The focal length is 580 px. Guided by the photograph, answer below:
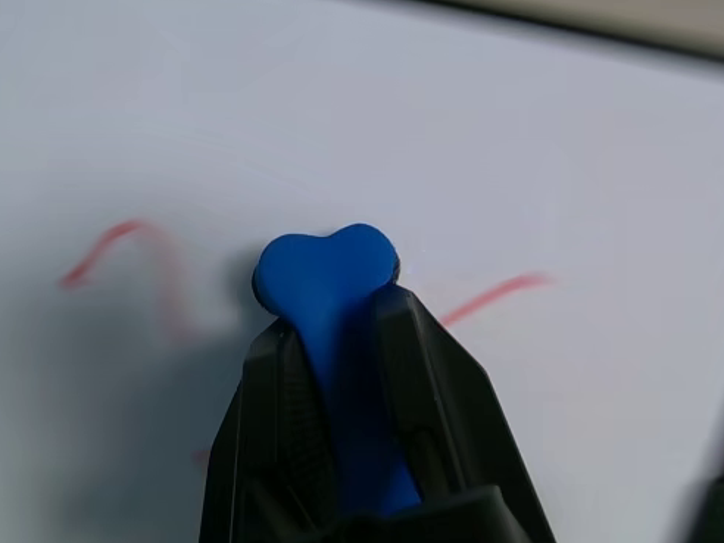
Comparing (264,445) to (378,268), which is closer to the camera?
(264,445)

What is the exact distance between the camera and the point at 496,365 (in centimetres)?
16.6

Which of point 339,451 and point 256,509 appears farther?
point 339,451

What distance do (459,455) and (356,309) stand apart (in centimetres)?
4.4

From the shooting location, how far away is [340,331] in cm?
12.0

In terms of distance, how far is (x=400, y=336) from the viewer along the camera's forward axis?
10.3cm

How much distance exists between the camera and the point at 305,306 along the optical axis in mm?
122

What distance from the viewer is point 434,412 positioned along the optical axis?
0.090 meters

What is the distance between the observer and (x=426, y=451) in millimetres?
86

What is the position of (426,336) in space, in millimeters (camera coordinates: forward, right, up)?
(103, 11, -11)

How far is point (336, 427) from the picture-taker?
116 mm

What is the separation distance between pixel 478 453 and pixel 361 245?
56 millimetres

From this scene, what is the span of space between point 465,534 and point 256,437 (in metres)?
0.038

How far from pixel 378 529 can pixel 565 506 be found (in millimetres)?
115

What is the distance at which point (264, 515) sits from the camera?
8.2cm

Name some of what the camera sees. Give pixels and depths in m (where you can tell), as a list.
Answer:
- board (83, 97)
- eraser (324, 267): 0.125 m

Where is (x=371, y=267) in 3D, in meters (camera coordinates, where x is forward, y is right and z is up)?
(0.126, 0.002, 0.001)
